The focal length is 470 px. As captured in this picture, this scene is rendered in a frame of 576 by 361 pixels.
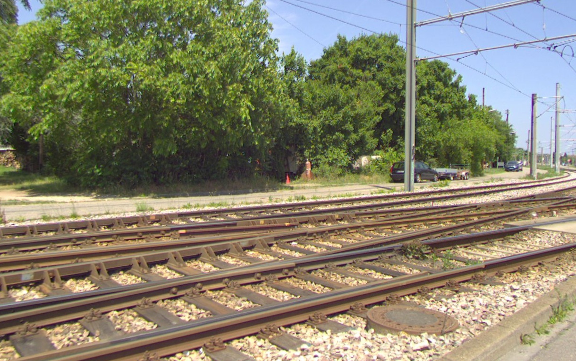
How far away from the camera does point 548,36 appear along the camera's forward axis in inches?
718

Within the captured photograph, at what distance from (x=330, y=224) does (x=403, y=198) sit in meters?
9.53

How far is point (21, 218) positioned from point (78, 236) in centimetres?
408

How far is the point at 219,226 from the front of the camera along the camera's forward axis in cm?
992

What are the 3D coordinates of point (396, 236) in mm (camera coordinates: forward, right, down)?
(8865, 1947, 977)

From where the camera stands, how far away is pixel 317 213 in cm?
1280

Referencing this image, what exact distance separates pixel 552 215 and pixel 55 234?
41.9 feet

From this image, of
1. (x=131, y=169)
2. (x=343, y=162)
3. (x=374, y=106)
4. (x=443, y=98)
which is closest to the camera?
(x=131, y=169)

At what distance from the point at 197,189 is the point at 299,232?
40.5ft

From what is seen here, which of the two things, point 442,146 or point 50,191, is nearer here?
point 50,191

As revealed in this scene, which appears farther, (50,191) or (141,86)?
(50,191)

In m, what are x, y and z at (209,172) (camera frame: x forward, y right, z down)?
(22.06, -3.75, -0.36)

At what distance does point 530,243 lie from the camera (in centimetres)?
987

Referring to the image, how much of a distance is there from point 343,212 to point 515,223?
171 inches

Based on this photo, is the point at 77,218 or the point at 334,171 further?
the point at 334,171

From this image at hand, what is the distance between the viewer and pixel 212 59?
717 inches

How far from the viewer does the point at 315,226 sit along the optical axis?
31.7 feet

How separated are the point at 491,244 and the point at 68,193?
1690 cm

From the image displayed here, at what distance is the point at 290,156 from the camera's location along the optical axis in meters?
32.4

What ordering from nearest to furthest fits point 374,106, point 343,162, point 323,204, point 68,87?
point 323,204 → point 68,87 → point 343,162 → point 374,106

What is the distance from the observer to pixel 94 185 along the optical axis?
1963 centimetres

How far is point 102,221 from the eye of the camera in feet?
31.5

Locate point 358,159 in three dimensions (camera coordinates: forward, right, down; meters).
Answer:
(37.64, 5.47, -1.62)
